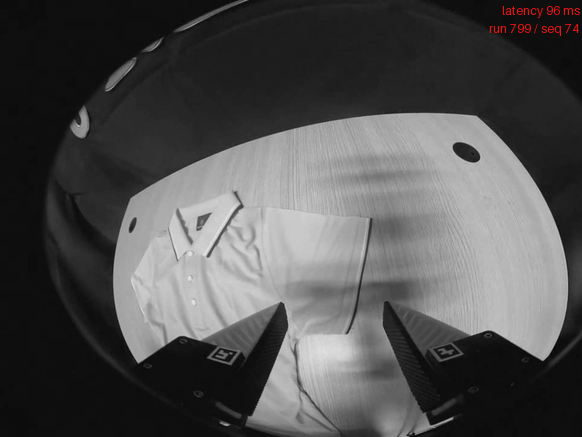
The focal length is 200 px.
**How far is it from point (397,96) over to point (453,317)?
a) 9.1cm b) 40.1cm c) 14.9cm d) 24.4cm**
b

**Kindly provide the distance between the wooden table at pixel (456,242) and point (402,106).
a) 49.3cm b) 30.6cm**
b

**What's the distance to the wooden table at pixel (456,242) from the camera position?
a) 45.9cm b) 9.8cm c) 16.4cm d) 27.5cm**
c

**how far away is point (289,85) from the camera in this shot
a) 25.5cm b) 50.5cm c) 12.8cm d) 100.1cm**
a

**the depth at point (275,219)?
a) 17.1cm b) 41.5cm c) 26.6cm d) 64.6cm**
c

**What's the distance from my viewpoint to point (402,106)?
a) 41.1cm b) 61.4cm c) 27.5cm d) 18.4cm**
c

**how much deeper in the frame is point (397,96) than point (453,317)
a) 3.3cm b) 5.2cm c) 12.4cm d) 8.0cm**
c

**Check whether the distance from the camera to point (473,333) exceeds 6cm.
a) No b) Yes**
b

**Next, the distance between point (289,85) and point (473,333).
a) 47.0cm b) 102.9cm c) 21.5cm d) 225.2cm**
a

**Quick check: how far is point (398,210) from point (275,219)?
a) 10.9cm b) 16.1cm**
b

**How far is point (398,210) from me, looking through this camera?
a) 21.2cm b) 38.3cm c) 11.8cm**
a

